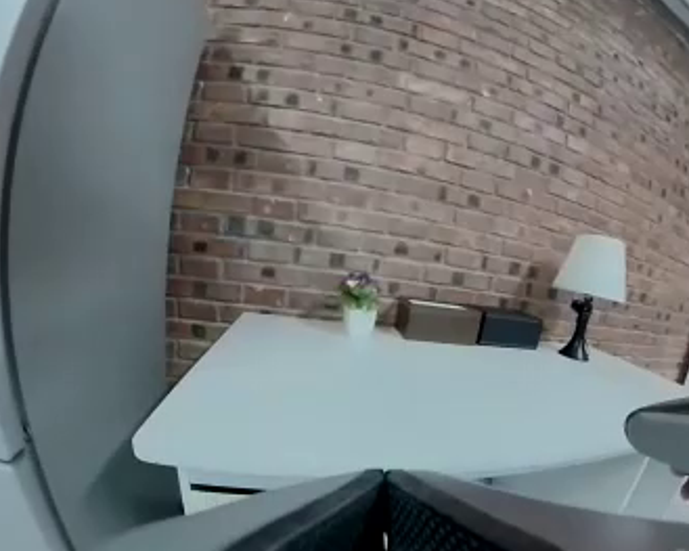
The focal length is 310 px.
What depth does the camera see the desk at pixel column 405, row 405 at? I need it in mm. Around 409 millimetres.
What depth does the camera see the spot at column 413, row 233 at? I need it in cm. Looks like 86.4 centimetres.
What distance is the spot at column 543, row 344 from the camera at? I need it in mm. It's roughly 891 millimetres from the lens.
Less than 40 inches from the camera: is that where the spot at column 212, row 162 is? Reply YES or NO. YES
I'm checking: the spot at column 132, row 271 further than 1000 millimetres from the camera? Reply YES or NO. NO
